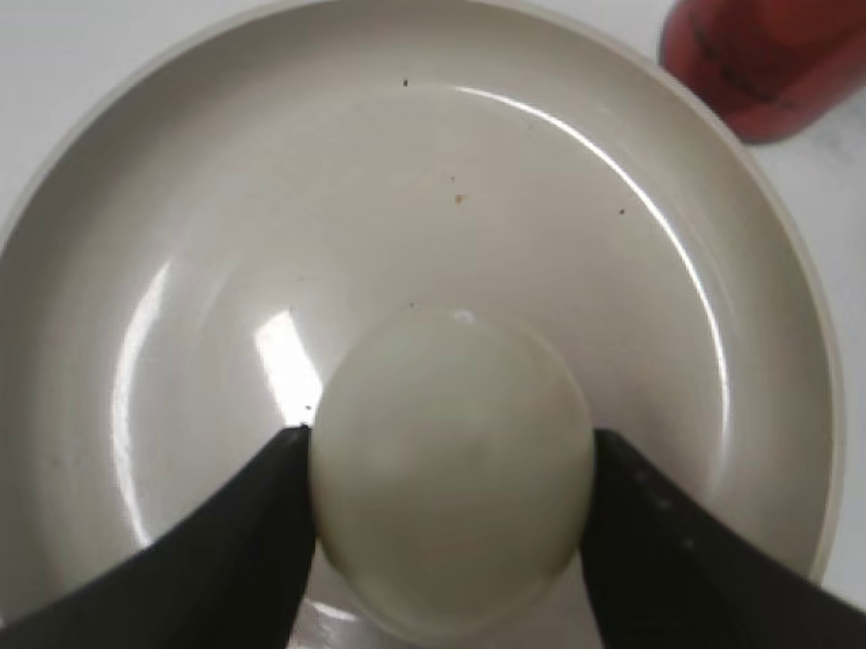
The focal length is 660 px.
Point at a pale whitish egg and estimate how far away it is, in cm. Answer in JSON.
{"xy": [452, 456], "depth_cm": 9.6}
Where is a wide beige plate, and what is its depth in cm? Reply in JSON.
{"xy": [338, 165], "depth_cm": 17.6}
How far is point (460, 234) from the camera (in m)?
0.17
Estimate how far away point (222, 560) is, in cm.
7.7
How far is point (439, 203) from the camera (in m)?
0.18
